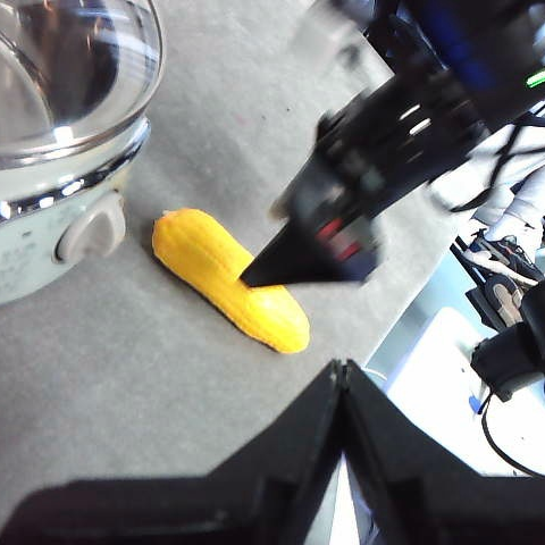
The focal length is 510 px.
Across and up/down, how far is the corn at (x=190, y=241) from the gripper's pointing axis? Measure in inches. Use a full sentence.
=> In the tool frame, pointing the fingers straight at the corn at (x=190, y=241) calls for a shift of 4.0 in to the left and 1.2 in down.
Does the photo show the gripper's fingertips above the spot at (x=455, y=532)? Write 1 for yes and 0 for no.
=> 1.
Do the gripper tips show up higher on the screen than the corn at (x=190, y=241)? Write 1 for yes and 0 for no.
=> 0.
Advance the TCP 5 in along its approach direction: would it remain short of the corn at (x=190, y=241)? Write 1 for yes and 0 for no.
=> 1
